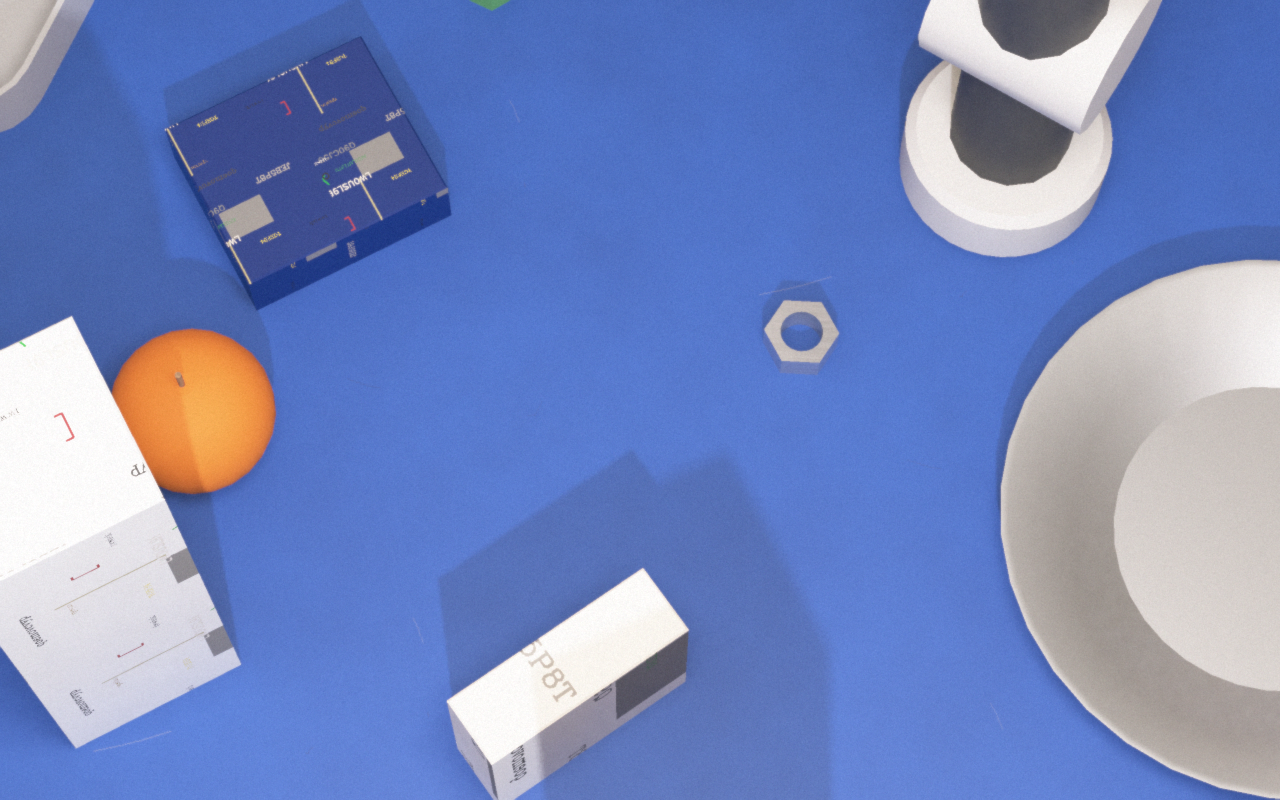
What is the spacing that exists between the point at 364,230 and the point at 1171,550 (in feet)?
1.111

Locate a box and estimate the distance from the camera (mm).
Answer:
(570, 687), 1057 mm

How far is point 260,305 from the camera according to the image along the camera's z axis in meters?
1.182

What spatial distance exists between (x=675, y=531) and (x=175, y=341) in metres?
0.205

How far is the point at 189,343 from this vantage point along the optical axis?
44.19 inches

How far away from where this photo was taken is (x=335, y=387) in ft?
3.851

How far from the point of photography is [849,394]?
3.850 feet

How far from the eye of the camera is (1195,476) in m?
1.157

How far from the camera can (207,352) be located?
1120mm

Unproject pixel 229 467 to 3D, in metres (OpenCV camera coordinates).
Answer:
(-0.155, 0.026, 1.123)

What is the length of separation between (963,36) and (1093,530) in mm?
206

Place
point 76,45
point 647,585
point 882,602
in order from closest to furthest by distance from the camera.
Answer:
point 647,585 → point 882,602 → point 76,45

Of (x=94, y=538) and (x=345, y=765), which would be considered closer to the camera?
(x=94, y=538)

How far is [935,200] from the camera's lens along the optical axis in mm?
1170

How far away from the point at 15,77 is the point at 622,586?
1.099 feet

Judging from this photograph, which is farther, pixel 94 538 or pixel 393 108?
pixel 393 108

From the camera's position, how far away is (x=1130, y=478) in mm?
1157

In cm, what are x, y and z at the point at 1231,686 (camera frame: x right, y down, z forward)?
(22.5, 10.9, 112.7)
